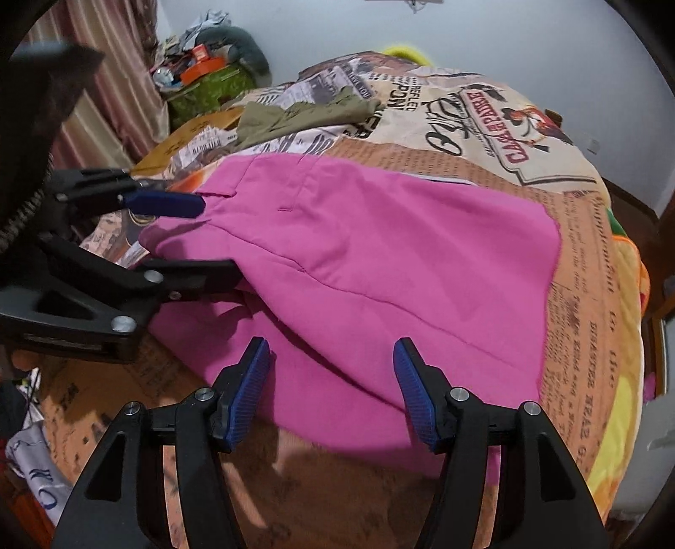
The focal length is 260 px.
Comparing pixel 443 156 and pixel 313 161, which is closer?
pixel 313 161

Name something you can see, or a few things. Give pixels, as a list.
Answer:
- curtain (110, 97)

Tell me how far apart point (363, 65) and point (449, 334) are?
0.720 m

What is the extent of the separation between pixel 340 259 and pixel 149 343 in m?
0.132

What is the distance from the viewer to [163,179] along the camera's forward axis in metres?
0.398

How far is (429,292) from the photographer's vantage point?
0.151m

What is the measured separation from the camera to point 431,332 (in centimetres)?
13.4

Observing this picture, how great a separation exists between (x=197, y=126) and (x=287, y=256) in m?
0.883

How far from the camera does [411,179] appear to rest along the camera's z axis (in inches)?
8.08

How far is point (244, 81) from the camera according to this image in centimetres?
125.9

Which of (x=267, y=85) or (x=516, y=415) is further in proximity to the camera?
(x=267, y=85)

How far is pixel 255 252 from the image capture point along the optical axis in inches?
6.11

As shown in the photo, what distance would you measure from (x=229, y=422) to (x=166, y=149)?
2.980 feet

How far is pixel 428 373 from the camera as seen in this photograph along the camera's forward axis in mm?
87

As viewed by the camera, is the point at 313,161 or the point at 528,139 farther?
the point at 528,139

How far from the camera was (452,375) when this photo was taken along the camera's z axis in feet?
0.377

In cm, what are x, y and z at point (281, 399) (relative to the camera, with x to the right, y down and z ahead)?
(-2.2, 5.5, 11.0)

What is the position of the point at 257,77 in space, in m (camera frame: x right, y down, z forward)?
(-0.483, -1.369, 1.316)
